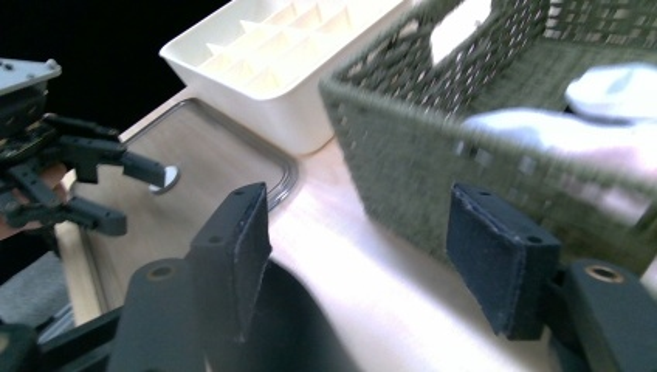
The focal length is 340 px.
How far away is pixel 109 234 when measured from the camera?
25.1 cm

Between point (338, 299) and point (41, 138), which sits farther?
point (41, 138)

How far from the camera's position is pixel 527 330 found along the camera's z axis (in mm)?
74

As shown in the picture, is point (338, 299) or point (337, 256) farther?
point (337, 256)

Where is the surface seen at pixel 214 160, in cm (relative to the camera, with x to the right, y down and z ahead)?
(-12.6, -2.7, 37.3)

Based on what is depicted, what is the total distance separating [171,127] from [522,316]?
47.5 centimetres

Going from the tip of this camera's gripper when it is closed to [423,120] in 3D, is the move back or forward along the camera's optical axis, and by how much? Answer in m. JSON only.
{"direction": "forward", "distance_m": 0.023}

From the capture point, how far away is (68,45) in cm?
100.7

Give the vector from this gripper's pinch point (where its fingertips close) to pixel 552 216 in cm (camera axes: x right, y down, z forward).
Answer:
(7.1, 0.5, 0.6)

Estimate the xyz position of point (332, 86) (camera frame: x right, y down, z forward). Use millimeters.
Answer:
(2, -50, 171)

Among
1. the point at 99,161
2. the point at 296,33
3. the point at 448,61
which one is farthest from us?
the point at 296,33

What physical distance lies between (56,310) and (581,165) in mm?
1661

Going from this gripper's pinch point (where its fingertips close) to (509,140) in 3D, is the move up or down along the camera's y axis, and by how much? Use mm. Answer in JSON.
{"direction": "up", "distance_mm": 22}

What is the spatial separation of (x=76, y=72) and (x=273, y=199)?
43.57 inches

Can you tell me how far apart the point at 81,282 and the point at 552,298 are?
38.0 centimetres

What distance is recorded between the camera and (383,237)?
0.241 metres

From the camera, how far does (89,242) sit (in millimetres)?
353

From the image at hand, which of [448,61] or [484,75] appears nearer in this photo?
[448,61]

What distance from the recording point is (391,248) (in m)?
0.234

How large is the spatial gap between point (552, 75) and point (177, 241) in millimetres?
361

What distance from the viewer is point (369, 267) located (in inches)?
9.06

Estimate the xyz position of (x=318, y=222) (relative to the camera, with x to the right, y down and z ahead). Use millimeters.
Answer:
(-8, 30, 271)

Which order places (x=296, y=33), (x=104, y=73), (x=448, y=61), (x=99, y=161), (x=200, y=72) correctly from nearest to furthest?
(x=448, y=61) < (x=99, y=161) < (x=200, y=72) < (x=296, y=33) < (x=104, y=73)

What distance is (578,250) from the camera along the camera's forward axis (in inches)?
4.73

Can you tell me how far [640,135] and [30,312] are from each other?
180.2 cm

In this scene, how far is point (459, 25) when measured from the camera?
1.222 feet

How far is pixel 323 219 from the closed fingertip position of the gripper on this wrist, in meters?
0.160
